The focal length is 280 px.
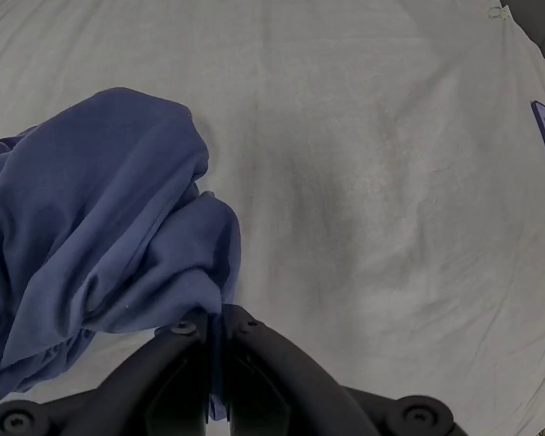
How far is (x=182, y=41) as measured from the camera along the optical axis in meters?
0.232

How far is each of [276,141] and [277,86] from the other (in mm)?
58

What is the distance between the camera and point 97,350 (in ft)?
0.471

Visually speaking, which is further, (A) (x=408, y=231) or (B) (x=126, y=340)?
(A) (x=408, y=231)

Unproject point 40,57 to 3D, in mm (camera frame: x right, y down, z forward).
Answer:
(-278, -196, 214)

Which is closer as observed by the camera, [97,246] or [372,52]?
[97,246]

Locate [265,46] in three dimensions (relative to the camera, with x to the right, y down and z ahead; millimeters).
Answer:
(-1, -166, 237)

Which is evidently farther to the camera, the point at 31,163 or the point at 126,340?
the point at 126,340

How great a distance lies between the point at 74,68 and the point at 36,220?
0.750 feet

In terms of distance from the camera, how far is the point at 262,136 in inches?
8.02

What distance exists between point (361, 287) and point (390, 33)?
0.929 feet

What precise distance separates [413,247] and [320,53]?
19.5 cm

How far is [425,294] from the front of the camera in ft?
0.584

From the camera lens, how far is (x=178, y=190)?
0.403ft

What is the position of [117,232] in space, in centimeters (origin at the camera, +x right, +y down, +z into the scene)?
(-6.5, 0.7, 10.5)

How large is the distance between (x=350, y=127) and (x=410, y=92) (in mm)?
87

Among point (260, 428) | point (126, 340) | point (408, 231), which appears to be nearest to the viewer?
point (260, 428)

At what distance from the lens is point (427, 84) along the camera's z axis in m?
0.238

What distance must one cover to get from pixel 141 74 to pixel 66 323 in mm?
222

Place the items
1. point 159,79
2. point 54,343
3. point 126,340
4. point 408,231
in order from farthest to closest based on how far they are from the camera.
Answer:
point 159,79
point 408,231
point 126,340
point 54,343

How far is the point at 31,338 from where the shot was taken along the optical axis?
8.7 centimetres

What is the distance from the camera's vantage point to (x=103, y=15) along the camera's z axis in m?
0.246

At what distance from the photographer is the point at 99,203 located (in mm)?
102
